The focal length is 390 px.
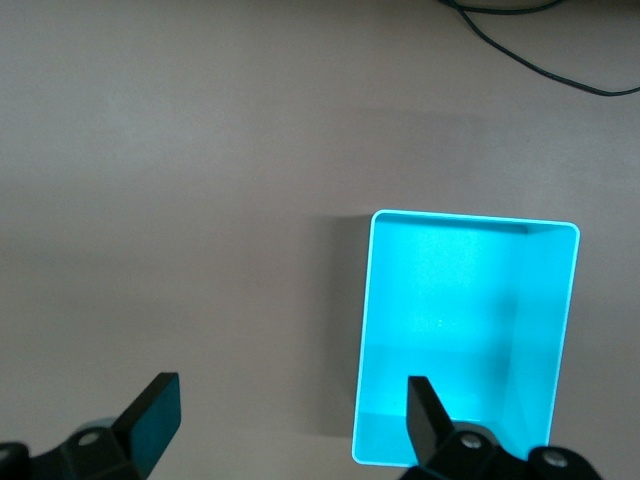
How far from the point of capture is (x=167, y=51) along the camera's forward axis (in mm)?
498

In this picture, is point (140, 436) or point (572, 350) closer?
point (140, 436)

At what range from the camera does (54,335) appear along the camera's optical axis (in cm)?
55.9

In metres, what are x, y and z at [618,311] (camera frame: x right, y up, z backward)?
(0.409, -0.096, -0.530)

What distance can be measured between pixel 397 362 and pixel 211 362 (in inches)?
10.55

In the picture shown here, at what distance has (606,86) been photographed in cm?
49.3

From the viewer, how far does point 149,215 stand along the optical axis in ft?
1.738

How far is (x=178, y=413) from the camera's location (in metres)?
0.148

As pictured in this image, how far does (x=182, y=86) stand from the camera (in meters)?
0.503

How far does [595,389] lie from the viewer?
54.7 cm

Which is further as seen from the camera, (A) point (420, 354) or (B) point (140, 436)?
(A) point (420, 354)

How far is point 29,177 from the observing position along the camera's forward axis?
1.730 ft

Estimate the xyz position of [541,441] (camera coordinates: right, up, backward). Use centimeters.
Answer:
(26.7, -24.4, -46.7)

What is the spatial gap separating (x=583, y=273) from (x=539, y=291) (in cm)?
8.3

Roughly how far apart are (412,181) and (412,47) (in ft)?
0.560

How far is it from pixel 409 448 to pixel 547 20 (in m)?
0.579

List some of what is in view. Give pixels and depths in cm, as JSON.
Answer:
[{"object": "turquoise bin", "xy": [465, 335], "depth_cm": 54.7}]

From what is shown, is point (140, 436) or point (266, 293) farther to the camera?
point (266, 293)
